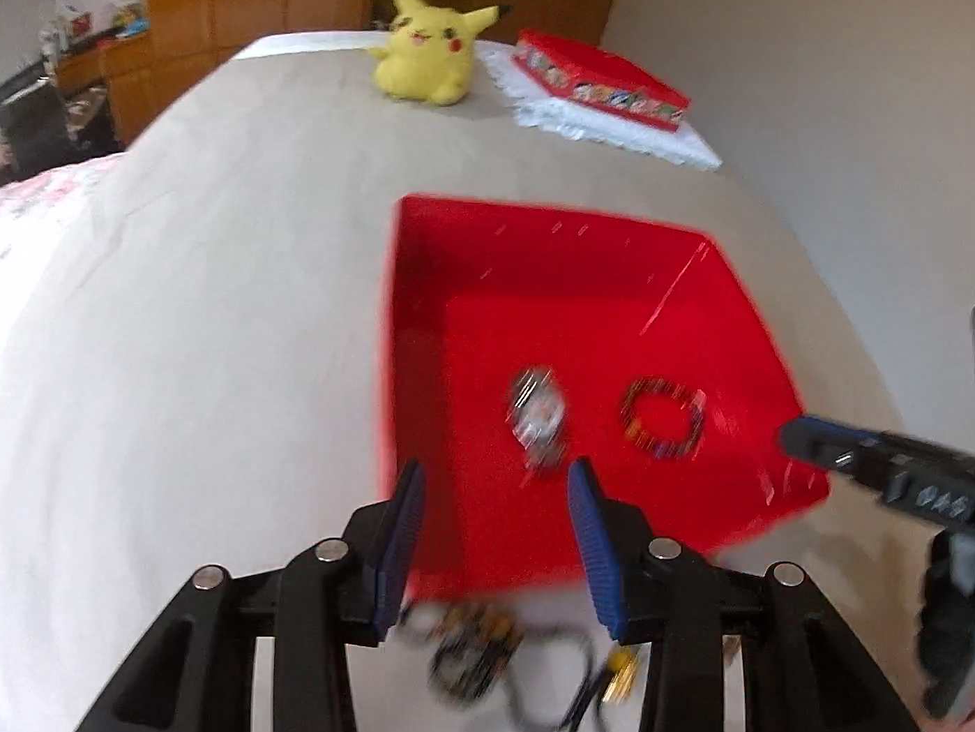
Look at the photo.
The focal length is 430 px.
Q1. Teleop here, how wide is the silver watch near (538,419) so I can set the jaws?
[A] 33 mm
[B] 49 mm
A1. A

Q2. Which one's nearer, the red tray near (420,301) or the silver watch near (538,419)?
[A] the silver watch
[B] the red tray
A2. A

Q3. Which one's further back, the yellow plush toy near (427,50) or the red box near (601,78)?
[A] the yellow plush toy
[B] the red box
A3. B

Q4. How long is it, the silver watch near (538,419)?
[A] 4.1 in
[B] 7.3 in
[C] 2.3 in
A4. C

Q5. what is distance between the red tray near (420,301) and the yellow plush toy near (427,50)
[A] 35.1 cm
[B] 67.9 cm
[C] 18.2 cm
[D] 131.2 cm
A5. A

